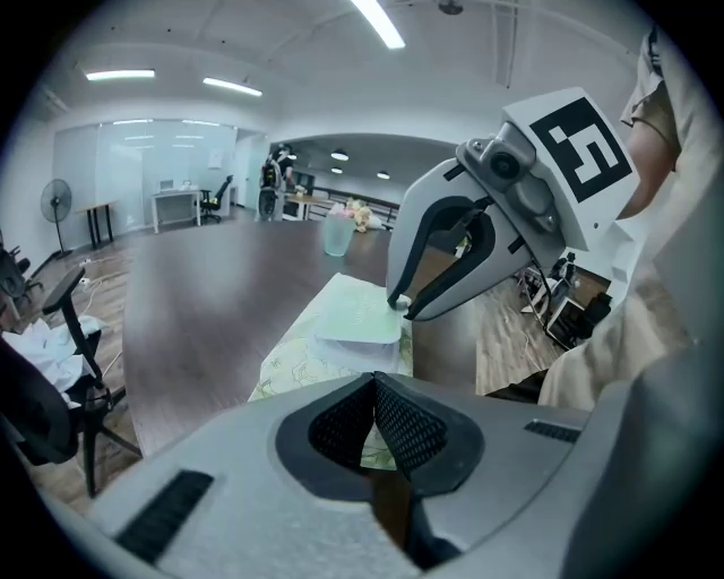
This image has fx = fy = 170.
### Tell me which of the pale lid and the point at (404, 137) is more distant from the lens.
the point at (404, 137)

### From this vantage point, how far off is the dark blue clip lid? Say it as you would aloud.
not visible

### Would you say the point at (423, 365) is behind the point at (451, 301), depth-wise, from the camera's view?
yes

